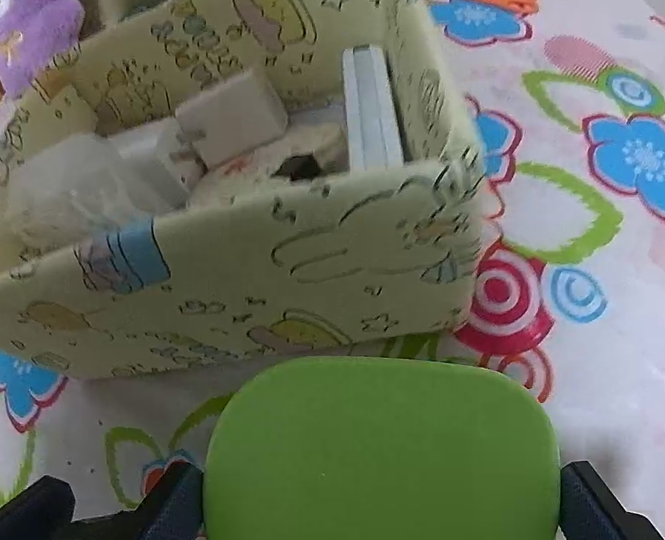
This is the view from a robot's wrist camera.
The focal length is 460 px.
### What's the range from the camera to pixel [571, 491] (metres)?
~0.088 m

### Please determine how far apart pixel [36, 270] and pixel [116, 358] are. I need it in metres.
~0.071 m

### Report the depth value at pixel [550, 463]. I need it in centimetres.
~9.5 cm

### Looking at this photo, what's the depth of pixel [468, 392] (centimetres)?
~10.5 cm

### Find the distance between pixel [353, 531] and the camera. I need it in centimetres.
~9.5 cm

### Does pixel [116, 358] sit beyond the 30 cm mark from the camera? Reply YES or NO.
NO

